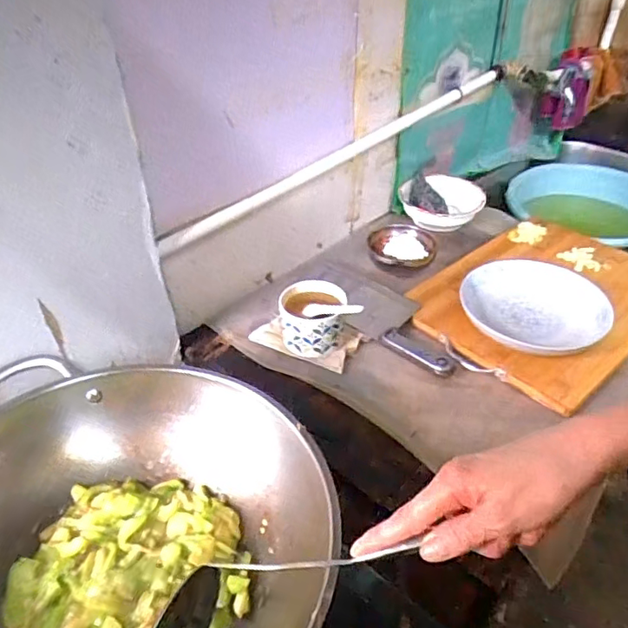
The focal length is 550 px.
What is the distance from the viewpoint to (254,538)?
0.510 metres

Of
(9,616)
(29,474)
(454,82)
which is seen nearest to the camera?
(9,616)

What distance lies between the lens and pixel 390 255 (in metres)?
0.863

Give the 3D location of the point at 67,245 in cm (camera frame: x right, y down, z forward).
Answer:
(-26.0, -7.3, 57.6)

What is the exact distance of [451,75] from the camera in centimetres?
96.5

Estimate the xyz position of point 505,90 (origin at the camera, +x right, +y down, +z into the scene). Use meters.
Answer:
(0.384, -0.448, 1.096)

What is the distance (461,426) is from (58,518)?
43.7 centimetres

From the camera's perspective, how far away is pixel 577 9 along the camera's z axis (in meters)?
1.167

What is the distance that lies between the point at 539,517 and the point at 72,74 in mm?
530

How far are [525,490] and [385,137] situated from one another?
27.04 inches

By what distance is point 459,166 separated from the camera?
1.114 metres

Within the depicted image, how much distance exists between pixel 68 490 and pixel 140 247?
0.891 ft

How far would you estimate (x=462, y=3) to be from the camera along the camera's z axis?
90.3cm

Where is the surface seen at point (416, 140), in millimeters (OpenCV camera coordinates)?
(184, -309, 976)

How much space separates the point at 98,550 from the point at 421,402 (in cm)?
38.8

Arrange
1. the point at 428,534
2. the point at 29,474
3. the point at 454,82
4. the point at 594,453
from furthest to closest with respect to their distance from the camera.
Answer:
the point at 454,82 → the point at 29,474 → the point at 428,534 → the point at 594,453

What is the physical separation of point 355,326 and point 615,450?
47.0 centimetres

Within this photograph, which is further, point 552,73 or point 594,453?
point 552,73

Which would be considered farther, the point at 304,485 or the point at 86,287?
the point at 86,287

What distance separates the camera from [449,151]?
41.68 inches

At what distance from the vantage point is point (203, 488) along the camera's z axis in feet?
1.795

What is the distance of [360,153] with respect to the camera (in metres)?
0.883

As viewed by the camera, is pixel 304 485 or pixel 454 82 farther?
pixel 454 82
